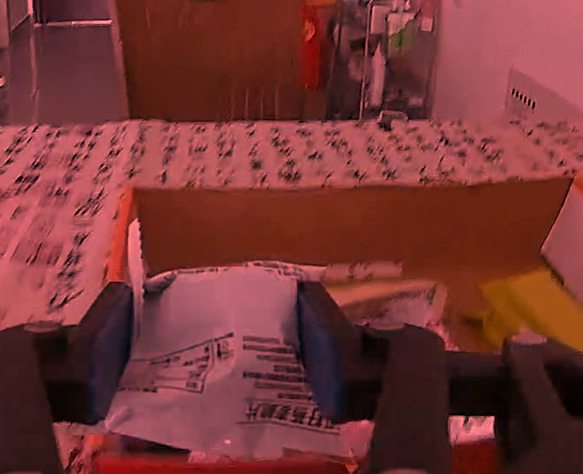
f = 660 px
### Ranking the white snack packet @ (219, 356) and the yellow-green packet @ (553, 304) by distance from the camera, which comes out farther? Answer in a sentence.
Given the white snack packet @ (219, 356) and the yellow-green packet @ (553, 304), the farther one from the lens is the yellow-green packet.

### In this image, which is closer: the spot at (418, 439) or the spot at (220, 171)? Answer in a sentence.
In this photo, of the spot at (418, 439) and the spot at (220, 171), the one closer to the camera is the spot at (418, 439).

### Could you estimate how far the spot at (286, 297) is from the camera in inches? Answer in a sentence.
The spot at (286, 297) has a depth from the camera of 5.6 inches.

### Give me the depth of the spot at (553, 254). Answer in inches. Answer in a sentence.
The spot at (553, 254) is at a depth of 18.6 inches.

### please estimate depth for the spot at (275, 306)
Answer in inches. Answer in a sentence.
The photo places the spot at (275, 306) at a depth of 5.6 inches.

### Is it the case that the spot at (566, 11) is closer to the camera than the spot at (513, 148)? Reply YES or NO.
NO

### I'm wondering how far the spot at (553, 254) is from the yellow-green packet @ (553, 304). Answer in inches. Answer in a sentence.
As the crow flies, the yellow-green packet @ (553, 304) to the spot at (553, 254) is 4.8 inches.

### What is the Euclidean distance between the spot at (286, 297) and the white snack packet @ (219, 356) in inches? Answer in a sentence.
The estimated distance from the white snack packet @ (219, 356) to the spot at (286, 297) is 0.8 inches.

